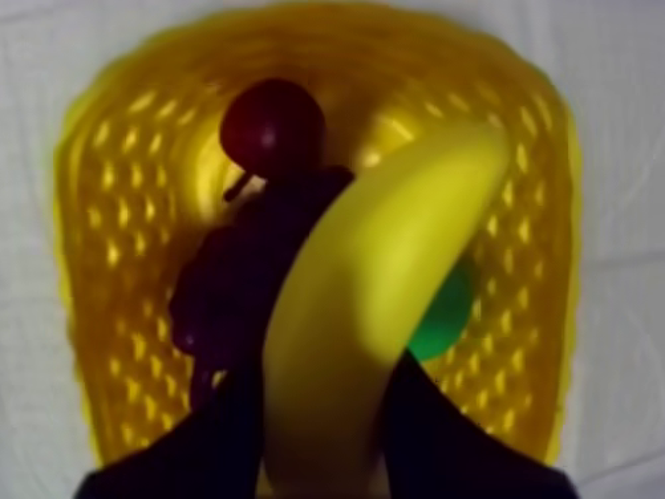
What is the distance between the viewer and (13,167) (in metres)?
0.24

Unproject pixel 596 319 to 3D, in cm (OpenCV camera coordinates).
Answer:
(16.4, 4.3, 28.9)

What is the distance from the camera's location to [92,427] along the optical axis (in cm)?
15.7

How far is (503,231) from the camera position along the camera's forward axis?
221 mm

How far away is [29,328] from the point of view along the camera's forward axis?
10.18 inches

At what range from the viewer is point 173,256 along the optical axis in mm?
228

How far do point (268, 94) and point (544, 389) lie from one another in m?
0.17

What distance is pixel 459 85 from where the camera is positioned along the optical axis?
196mm

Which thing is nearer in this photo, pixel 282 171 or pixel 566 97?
pixel 282 171

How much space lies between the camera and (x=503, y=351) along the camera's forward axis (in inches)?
8.95

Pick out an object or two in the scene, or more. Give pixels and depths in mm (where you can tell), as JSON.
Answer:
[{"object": "banana", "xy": [374, 279]}, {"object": "small red fruit", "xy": [272, 125], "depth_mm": 211}, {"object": "yellow basket", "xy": [109, 173], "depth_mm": 176}]

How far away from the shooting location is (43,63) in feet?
0.78

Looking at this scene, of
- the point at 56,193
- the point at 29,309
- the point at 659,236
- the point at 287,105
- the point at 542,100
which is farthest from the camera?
the point at 659,236

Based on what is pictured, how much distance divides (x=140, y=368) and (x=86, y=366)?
4.0cm

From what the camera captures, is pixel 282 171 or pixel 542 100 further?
pixel 282 171

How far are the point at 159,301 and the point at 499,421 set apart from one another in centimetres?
16.6

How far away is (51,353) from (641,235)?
0.36m

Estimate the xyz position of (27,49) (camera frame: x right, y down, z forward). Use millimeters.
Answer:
(-170, -111, 234)
